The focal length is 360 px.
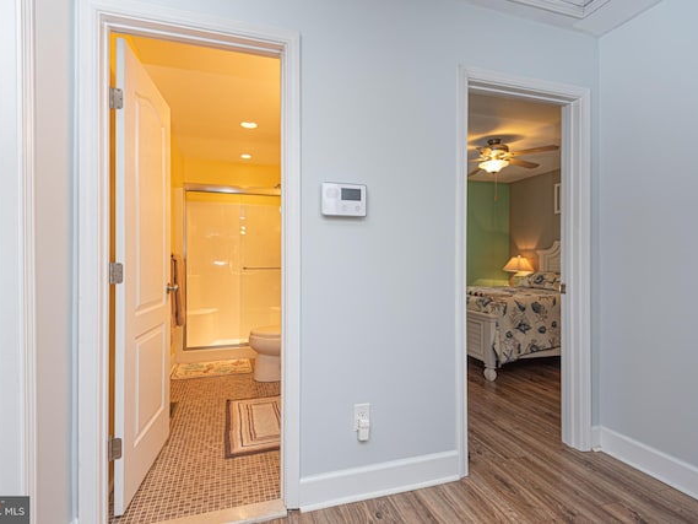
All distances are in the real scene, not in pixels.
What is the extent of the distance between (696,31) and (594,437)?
7.07 ft

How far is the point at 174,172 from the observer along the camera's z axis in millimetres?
3611

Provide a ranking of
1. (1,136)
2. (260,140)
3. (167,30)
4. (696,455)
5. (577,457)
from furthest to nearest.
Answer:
(260,140) > (577,457) > (696,455) > (167,30) > (1,136)

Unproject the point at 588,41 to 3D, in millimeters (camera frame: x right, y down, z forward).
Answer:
(1387, -1283, 2155)

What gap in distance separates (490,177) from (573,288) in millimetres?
4429

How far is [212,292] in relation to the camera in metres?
4.22

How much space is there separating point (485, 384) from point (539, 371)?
85 centimetres

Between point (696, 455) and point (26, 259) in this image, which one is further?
point (696, 455)

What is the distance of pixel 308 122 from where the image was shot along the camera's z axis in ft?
5.17

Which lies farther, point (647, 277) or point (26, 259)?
point (647, 277)

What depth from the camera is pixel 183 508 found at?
5.04 ft

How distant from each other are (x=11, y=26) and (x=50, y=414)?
1198 mm

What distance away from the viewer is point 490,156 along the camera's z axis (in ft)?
13.3

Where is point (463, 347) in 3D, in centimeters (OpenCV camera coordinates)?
(57, 43, 184)

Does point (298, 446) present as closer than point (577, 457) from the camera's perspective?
Yes

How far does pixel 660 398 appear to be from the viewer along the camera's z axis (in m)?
1.90

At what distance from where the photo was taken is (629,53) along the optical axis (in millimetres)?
2023

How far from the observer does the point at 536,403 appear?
9.42ft

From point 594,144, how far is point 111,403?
9.46 feet

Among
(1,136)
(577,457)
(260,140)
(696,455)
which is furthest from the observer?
(260,140)

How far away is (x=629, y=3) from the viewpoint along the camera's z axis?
6.20ft

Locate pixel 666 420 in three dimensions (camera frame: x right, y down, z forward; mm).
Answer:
(1588, 793, 1870)

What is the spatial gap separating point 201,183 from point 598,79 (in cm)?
379
